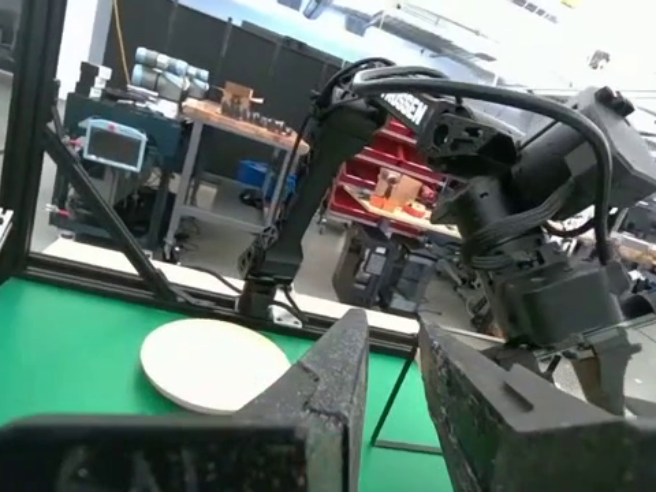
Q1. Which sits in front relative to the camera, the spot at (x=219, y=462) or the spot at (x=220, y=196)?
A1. spot at (x=219, y=462)

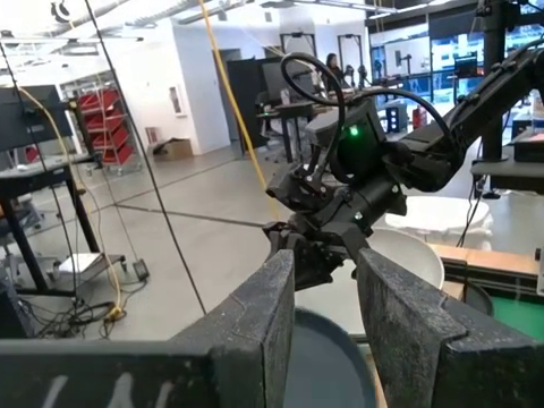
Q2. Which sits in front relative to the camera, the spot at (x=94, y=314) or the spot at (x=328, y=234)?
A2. spot at (x=328, y=234)

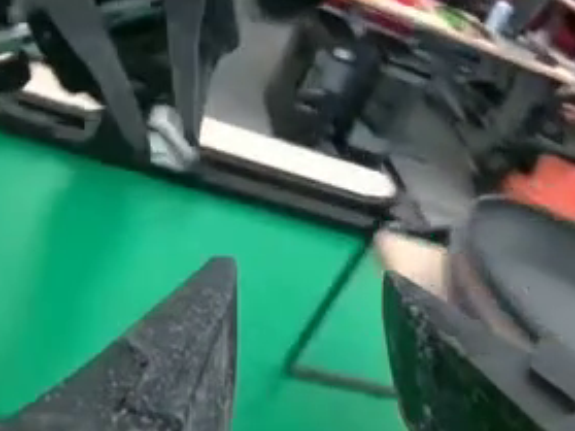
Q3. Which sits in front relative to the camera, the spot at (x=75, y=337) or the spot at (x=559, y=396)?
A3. spot at (x=559, y=396)

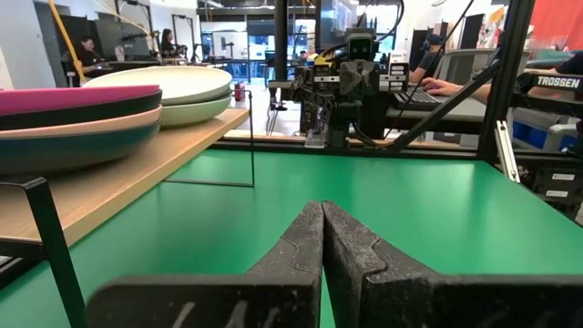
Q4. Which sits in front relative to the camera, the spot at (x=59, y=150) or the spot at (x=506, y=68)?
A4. spot at (x=59, y=150)

